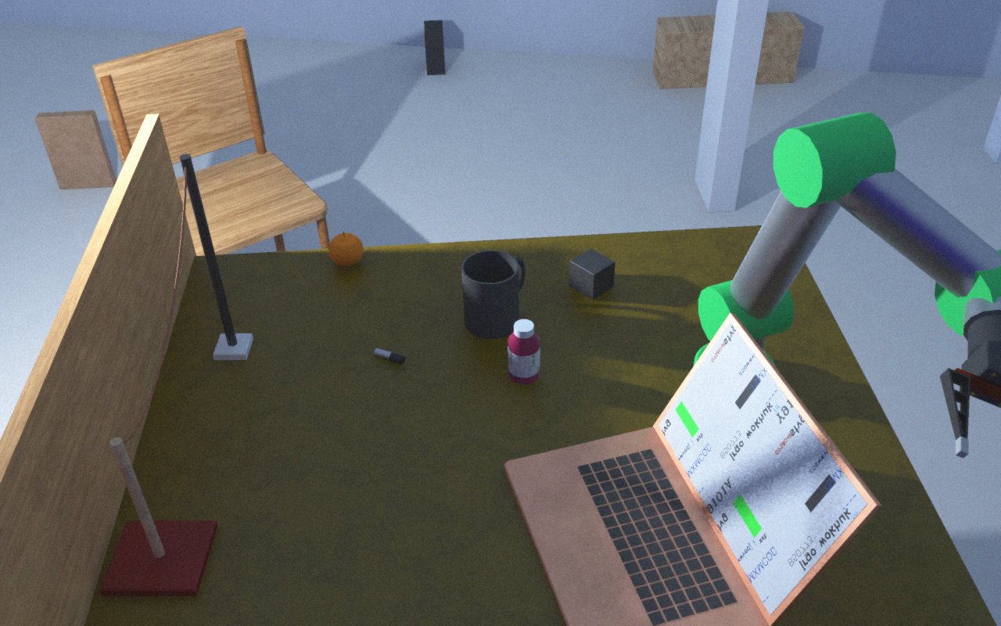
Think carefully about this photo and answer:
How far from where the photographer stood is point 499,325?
157.1 cm

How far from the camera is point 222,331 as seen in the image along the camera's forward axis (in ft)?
5.298

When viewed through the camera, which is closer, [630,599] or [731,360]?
[630,599]

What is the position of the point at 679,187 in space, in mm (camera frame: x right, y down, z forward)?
(669, -468, 3610)

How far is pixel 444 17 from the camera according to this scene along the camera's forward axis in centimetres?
450.9

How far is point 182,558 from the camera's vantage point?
1243 millimetres

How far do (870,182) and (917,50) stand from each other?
11.698ft

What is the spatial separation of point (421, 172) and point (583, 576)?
268.8cm

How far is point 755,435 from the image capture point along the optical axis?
123.1cm

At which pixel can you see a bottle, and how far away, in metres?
(524, 353), 1.461 metres

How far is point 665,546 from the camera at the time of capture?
4.089 ft

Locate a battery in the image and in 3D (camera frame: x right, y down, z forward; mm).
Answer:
(389, 356), at (-176, 69, 1540)

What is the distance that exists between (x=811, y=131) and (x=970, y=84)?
3.634m

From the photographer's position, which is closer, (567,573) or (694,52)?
(567,573)

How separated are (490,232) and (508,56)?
143.5cm

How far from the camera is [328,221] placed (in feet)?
11.408

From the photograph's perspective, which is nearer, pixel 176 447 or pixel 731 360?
pixel 731 360

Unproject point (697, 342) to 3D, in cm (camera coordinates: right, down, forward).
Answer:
(32.0, 4.8, 157.3)

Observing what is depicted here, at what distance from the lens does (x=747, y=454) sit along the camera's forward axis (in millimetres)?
1238
